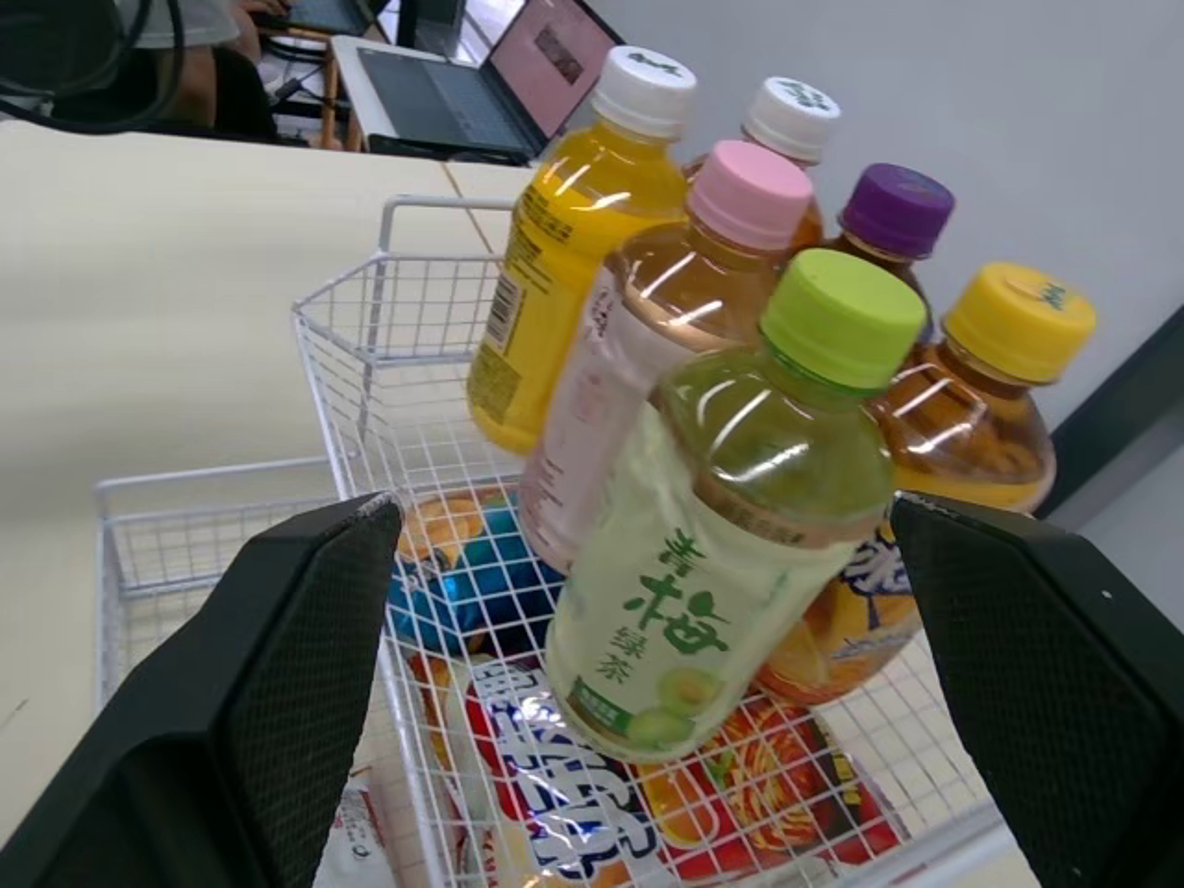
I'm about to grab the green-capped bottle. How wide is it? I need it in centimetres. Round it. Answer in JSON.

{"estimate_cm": 6}

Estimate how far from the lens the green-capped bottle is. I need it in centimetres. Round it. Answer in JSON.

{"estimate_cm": 16}

